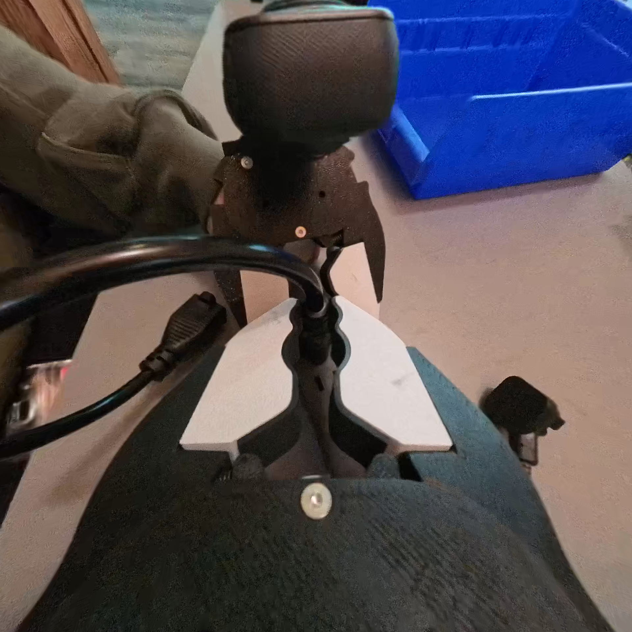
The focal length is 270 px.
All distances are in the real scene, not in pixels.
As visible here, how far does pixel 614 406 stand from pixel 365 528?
28.0cm

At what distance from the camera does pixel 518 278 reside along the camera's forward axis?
25.5 centimetres

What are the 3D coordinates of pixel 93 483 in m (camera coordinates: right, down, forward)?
(-0.139, 0.105, 0.166)

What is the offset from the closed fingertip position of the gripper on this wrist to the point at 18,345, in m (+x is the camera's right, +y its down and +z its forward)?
(-0.245, 0.032, 0.074)

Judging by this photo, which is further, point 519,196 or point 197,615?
point 519,196

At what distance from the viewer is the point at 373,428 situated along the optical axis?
6.7 centimetres

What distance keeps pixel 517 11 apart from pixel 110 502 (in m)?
0.564

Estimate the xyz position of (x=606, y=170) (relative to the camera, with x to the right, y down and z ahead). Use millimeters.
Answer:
(366, -183, 334)

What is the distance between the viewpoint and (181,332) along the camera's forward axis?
17.6cm

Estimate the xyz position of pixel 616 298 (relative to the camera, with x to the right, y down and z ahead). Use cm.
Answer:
(28.6, -1.7, 25.2)

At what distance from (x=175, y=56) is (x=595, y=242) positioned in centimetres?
259.8

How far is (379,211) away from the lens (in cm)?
28.2

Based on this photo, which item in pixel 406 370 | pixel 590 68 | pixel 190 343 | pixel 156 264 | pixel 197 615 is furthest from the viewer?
pixel 590 68

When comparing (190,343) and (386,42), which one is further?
(190,343)

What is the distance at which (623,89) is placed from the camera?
21.7cm

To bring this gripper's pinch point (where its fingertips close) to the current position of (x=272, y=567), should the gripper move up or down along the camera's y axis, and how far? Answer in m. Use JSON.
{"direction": "down", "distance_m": 0.048}

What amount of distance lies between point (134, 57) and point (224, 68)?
2.666 meters

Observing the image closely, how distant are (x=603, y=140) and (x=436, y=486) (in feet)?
1.339

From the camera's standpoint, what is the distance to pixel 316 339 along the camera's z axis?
149 mm

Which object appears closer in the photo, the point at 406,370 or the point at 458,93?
the point at 406,370

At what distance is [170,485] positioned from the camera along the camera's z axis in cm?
5.6

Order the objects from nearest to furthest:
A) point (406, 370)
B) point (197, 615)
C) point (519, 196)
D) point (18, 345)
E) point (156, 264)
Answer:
point (197, 615), point (156, 264), point (406, 370), point (18, 345), point (519, 196)

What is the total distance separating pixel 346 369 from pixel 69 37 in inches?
35.92

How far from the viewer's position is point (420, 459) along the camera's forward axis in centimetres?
6.1

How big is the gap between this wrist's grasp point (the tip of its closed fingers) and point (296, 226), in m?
0.042

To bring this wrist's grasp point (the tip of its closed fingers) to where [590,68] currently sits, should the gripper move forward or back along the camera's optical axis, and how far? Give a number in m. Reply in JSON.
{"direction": "forward", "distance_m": 0.183}

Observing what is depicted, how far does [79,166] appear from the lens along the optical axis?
0.601ft
